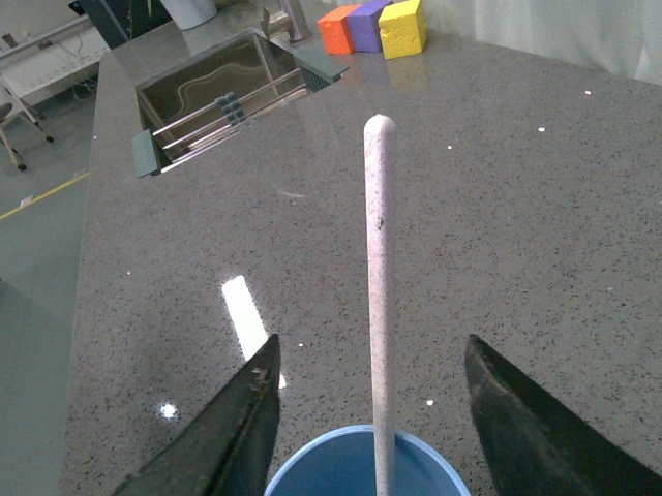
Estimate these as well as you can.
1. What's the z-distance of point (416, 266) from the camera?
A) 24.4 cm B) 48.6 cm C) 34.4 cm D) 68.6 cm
C) 34.4 cm
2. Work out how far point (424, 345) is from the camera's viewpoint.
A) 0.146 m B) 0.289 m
B) 0.289 m
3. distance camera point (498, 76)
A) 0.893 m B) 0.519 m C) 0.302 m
B) 0.519 m
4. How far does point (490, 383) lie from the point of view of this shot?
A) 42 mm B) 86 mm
B) 86 mm
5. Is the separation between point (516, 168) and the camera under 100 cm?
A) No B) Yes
B) Yes
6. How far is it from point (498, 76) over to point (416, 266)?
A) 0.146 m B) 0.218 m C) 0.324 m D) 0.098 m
C) 0.324 m
